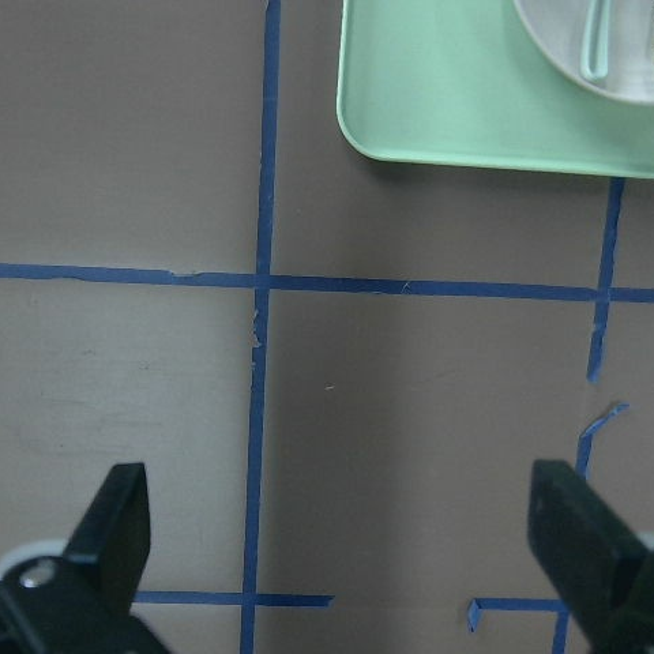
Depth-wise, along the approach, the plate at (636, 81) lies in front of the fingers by 30.3 centimeters.
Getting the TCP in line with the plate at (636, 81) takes 21.1 centimeters right and 14.3 centimeters up.
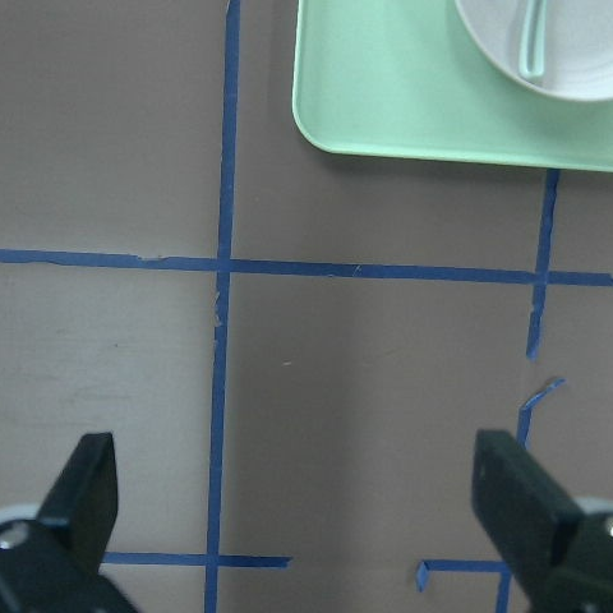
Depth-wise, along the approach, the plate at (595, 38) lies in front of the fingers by 31.2 centimeters.
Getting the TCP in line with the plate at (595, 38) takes 22.8 centimeters right and 16.9 centimeters up.
